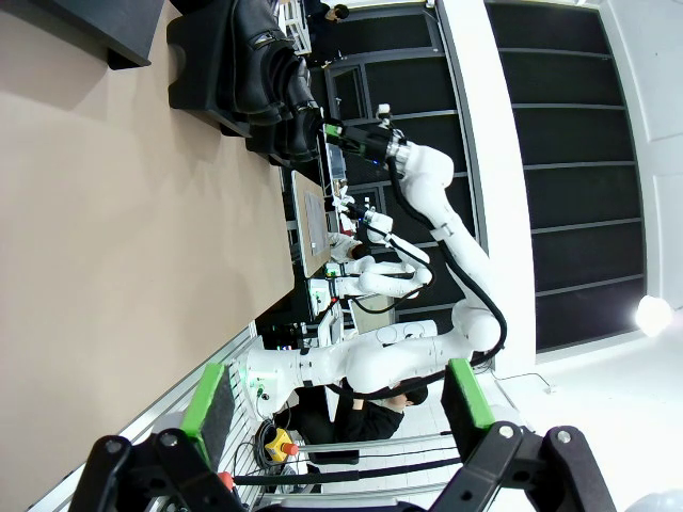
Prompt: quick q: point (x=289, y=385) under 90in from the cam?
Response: yes

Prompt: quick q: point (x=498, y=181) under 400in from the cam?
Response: yes

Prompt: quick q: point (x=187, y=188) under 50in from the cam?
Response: yes

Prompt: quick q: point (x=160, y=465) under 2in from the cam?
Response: no

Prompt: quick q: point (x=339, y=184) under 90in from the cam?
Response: no

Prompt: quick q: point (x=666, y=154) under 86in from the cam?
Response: no

